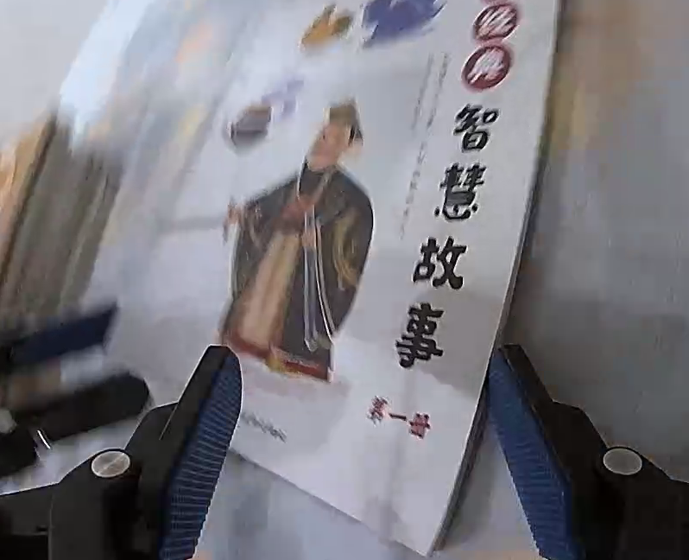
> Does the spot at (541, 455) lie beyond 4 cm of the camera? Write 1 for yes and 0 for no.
1
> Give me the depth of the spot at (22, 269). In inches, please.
~11.9 in
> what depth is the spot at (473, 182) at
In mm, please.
~156 mm
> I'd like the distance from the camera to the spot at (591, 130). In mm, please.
~133 mm
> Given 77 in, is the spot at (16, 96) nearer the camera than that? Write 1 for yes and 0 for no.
1
